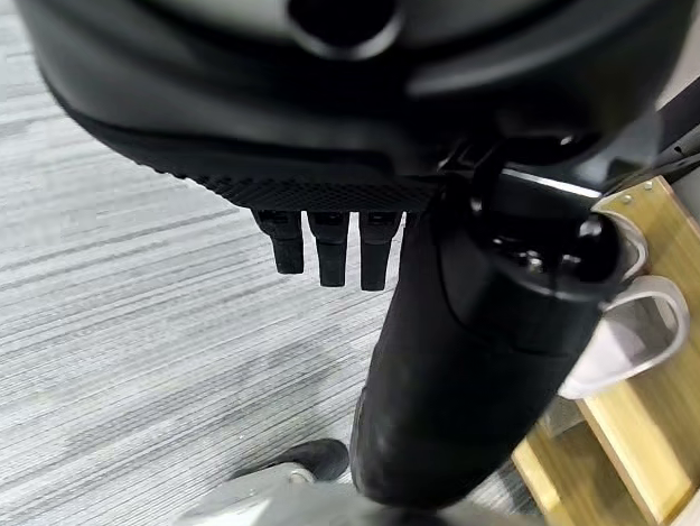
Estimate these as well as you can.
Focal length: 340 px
**How far is point 82,168 from me, looking through this camera?
[1] 255.7 cm
[2] 61.9 cm
[3] 519.8 cm
[4] 125.8 cm**
2

**As seen in the photo, which lies farther from the camera: point 27,126 or point 39,349?
[1] point 27,126
[2] point 39,349**
1

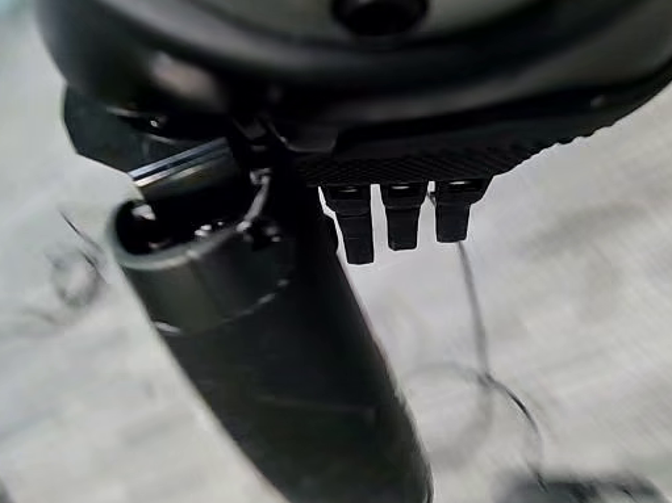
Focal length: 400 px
**How far is point 626,470 from me, looking through this camera?
[1] 30.2 cm
[2] 17.9 cm
[3] 86.4 cm
[4] 51.1 cm**
4

**As seen in the photo, which lies farther from the camera: point 391,160 or point 80,221?
[1] point 80,221
[2] point 391,160**
1

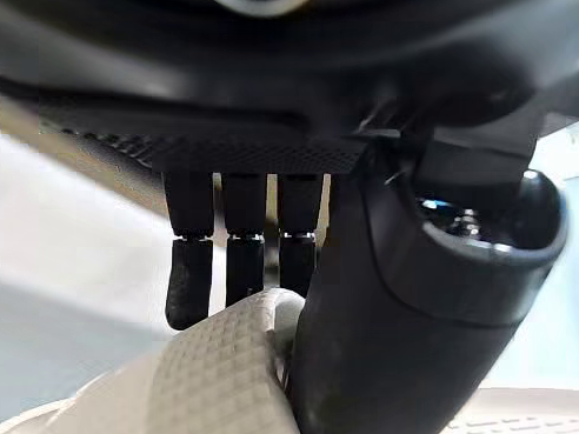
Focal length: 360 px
**How far is point 186,305 from me, looking through this camera?
[1] 142.0 cm
[2] 30.0 cm
[3] 65.3 cm
[4] 13.8 cm**
4

**As seen in the photo, which lies farther from the camera: point 298,137 or point 199,294?
[1] point 199,294
[2] point 298,137**
1

